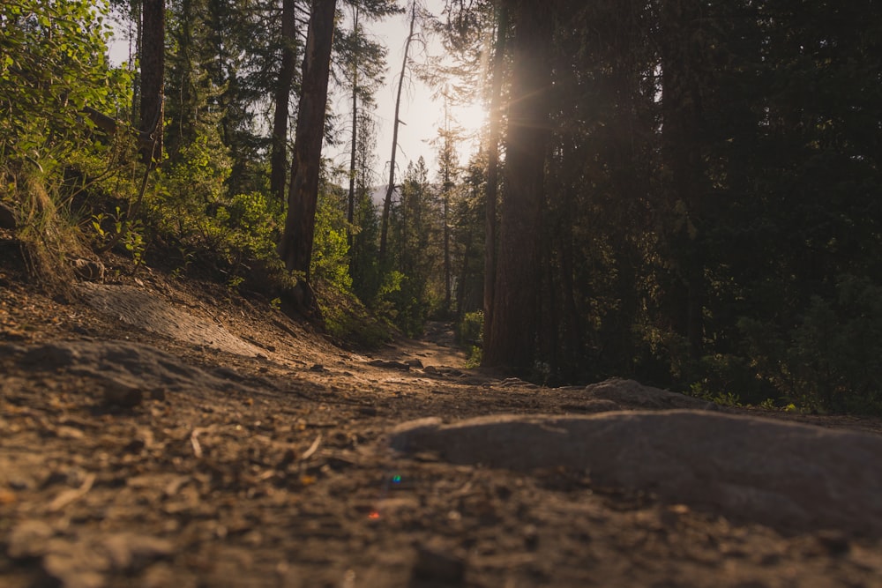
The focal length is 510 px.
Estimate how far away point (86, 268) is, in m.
5.074
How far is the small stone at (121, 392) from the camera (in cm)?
228.9
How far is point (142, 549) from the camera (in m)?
1.178
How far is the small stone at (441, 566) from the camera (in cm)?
117.9
